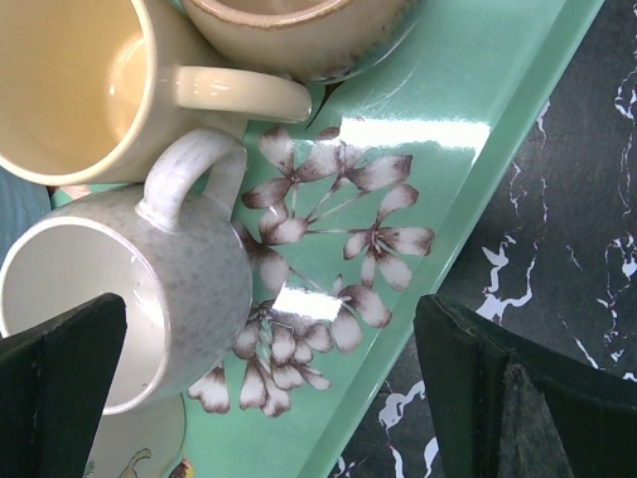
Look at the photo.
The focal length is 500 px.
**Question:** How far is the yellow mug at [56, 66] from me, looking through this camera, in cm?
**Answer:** 20.7 cm

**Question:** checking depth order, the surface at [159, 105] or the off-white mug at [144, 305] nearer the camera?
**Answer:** the surface at [159, 105]

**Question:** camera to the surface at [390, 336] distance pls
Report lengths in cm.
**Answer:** 24.6 cm

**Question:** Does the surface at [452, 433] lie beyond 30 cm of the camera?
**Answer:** no

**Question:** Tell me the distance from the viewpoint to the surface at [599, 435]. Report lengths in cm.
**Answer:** 6.5 cm

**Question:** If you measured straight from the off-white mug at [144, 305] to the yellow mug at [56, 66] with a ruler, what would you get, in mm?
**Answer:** 123 mm

